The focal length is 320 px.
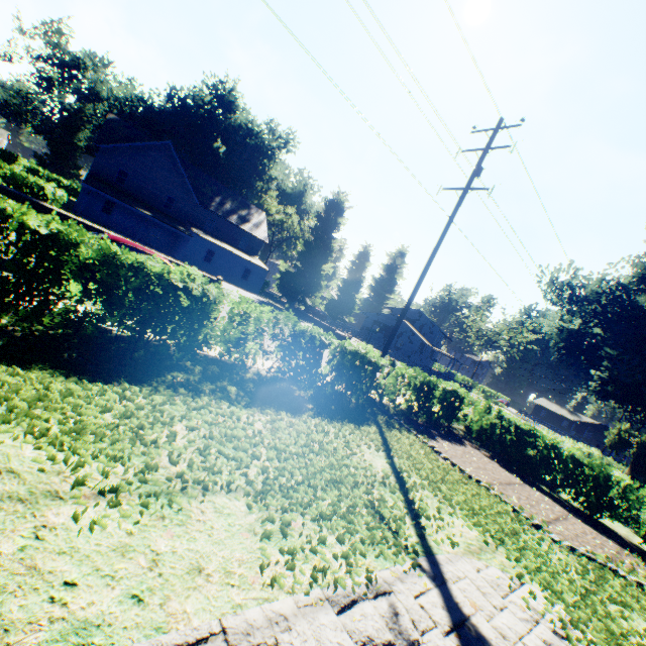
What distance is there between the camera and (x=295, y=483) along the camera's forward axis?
4551 millimetres

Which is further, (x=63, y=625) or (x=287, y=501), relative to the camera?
(x=287, y=501)

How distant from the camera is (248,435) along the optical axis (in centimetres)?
518

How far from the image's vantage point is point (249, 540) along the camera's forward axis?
10.7ft

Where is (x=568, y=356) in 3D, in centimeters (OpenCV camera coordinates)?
(2011, 277, 2642)

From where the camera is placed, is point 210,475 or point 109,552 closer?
point 109,552

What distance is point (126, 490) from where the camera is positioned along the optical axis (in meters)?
3.09

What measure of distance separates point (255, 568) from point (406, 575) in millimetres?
1972

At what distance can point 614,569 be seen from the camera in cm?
704

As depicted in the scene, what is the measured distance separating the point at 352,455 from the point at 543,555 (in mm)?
4032

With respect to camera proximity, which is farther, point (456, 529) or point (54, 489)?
point (456, 529)

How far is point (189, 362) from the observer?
700 centimetres

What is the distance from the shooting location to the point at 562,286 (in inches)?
925

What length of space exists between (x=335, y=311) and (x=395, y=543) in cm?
5201

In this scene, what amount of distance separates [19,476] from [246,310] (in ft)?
16.3

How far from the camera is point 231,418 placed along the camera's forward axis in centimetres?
555

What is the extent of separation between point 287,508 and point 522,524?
6255 millimetres

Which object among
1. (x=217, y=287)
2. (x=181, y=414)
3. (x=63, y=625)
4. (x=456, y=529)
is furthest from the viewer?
(x=217, y=287)

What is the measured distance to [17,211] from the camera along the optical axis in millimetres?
4684

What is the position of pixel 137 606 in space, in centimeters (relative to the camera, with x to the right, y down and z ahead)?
(-129, 197, 225)

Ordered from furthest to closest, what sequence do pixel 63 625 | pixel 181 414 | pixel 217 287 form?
1. pixel 217 287
2. pixel 181 414
3. pixel 63 625

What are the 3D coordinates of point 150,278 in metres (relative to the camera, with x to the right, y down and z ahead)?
(-3.14, -0.82, 5.89)

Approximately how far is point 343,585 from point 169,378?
4.30 metres
